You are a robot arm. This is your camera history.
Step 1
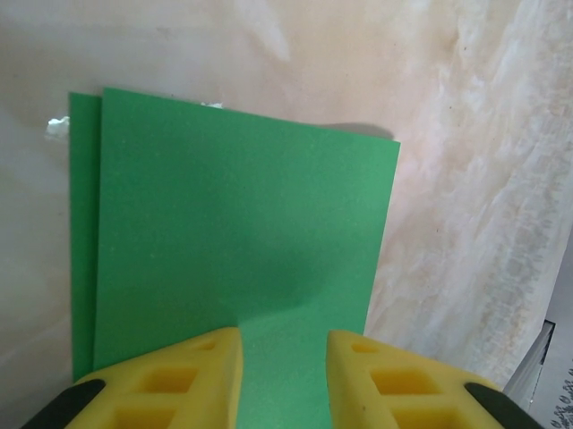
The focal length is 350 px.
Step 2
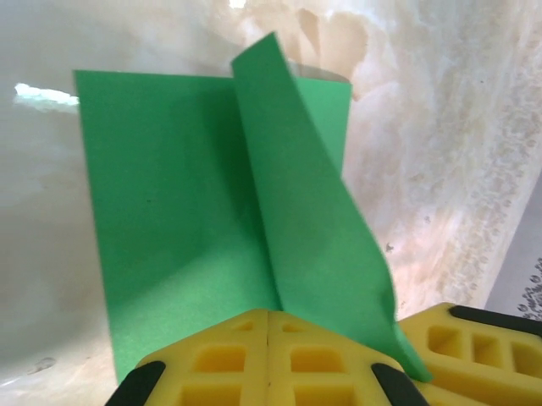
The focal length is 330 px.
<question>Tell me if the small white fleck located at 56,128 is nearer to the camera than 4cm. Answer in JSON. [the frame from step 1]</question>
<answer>{"estimate": false}</answer>
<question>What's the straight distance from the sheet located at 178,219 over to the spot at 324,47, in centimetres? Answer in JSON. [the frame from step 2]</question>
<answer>{"estimate_cm": 7.5}</answer>
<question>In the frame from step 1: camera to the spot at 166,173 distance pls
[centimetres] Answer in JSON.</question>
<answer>{"estimate_cm": 6.9}</answer>
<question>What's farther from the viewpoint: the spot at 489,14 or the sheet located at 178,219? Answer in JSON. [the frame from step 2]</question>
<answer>{"estimate": "spot at 489,14"}</answer>
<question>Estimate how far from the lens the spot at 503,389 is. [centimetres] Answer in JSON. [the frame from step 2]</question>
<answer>{"estimate_cm": 8.5}</answer>
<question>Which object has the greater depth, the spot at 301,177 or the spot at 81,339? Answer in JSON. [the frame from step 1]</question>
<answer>{"estimate": "spot at 301,177"}</answer>
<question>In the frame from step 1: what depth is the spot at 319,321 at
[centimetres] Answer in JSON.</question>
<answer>{"estimate_cm": 11.5}</answer>
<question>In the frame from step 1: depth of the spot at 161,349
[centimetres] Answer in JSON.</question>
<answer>{"estimate_cm": 7.7}</answer>
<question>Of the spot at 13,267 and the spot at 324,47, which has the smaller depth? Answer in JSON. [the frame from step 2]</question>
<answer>{"estimate": "spot at 13,267"}</answer>
